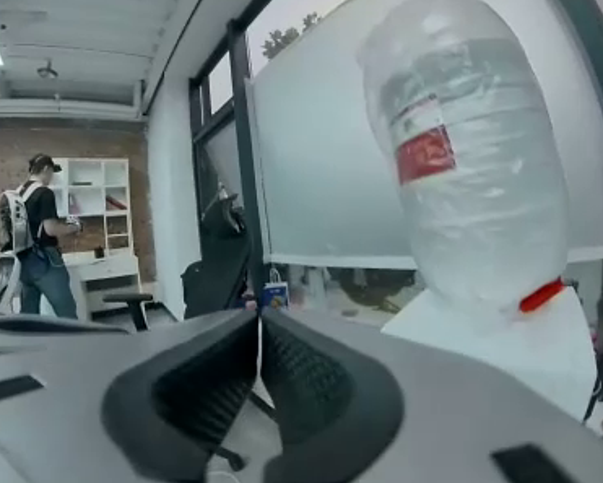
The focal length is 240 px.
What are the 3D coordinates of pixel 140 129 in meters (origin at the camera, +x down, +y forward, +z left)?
(-1.478, 2.654, 2.198)

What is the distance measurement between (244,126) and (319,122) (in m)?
0.639

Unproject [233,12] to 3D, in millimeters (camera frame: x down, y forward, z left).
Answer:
(-1733, 1304, 467)

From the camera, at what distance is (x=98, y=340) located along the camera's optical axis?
0.200ft

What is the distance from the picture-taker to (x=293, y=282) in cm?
160.6

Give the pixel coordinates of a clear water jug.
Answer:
(477, 155)

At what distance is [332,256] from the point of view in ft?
4.193

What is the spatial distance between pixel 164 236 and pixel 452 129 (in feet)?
8.713

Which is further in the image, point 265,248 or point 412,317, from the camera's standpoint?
point 265,248

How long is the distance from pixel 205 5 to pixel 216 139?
44.49 inches

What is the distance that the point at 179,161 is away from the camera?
83.02 inches

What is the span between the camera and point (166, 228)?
2.278 meters

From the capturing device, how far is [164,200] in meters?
2.218

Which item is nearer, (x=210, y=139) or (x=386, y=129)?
(x=386, y=129)

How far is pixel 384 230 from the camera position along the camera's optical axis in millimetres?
1041

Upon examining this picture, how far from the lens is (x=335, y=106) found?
1.051 m

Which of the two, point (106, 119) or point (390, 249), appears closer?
point (390, 249)

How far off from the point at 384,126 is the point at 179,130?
7.734 feet
